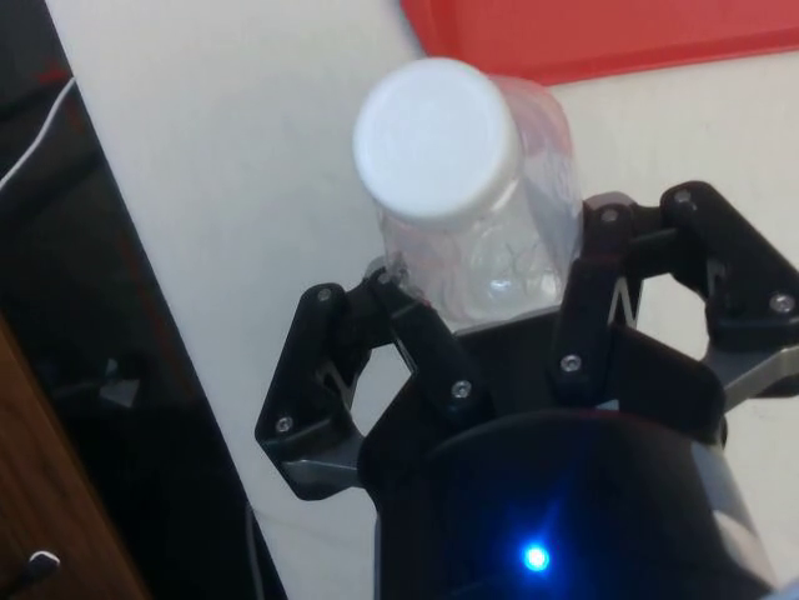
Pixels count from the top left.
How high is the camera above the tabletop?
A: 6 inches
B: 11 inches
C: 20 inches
C
